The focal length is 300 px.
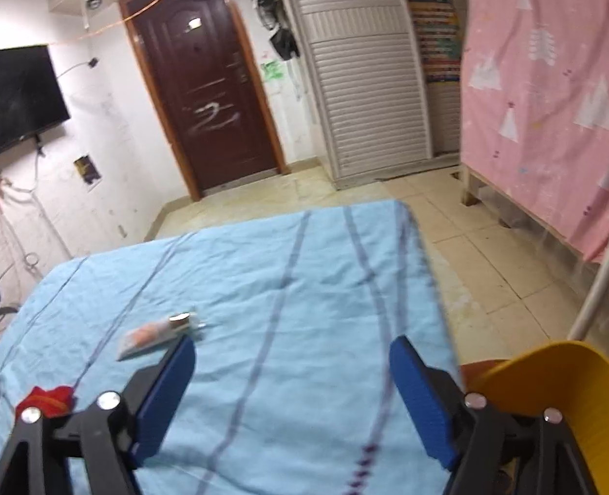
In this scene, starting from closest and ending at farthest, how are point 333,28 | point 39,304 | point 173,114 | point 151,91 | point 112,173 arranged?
point 39,304 → point 333,28 → point 112,173 → point 151,91 → point 173,114

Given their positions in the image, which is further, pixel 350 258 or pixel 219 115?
pixel 219 115

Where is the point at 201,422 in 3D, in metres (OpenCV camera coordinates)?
(-0.061, 0.105, 0.150)

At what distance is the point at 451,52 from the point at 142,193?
2617mm

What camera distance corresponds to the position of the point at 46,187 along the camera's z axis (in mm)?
1084

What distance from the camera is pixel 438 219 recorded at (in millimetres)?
1536

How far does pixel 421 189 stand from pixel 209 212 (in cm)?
159.9

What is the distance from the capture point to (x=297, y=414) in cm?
14.6

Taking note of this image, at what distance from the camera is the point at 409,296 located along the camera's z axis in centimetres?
20.0

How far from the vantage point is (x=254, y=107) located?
226.0cm

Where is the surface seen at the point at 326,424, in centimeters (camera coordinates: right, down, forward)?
(1.2, 9.3, 13.9)

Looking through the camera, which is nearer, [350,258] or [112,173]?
[350,258]

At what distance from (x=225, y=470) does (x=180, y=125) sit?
8.591ft

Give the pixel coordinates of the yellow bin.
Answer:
(579, 407)

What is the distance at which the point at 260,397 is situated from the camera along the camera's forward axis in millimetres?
160

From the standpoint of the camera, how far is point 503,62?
919 mm

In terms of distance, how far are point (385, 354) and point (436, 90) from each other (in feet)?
7.138

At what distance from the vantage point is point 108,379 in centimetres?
18.9
